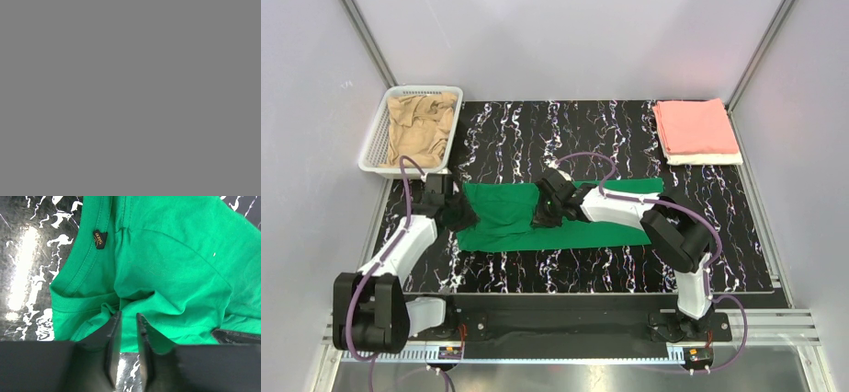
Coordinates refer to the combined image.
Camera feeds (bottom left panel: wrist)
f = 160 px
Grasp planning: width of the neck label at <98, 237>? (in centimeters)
1.1 centimetres
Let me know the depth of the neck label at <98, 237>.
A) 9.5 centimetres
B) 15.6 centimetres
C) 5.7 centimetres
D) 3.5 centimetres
B
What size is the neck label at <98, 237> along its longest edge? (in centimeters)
1.6 centimetres
